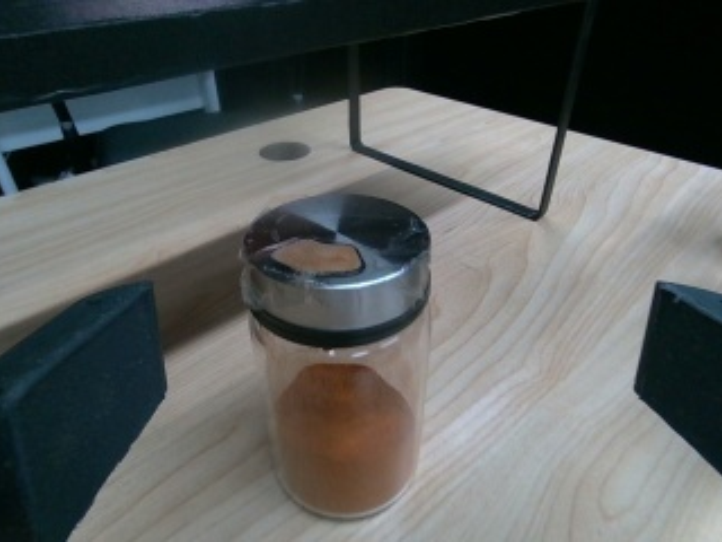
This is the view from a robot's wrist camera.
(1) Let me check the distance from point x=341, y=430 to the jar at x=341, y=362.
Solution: 23 millimetres.
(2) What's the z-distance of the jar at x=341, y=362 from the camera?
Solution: 117 millimetres.
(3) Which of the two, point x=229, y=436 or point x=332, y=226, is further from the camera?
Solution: Point x=229, y=436.
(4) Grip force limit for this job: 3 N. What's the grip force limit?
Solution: The grip force limit is 3 N.
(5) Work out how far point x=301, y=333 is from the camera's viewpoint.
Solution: 113 millimetres.
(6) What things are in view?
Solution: Jar of powder, table, black metal frame, gripper fingers
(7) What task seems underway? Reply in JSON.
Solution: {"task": "grasp the jar", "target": "clear jar of orange-brown powder with a metal lid", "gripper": "open, not yet holding it"}
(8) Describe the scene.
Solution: A clear jar with a shiny metal lid and orange-brown powder inside stands on a pale wood-grain table. Two dark gripper fingers reach in from the left and right edges. Behind it are a raised black surface on a thin black metal frame and a dark background.
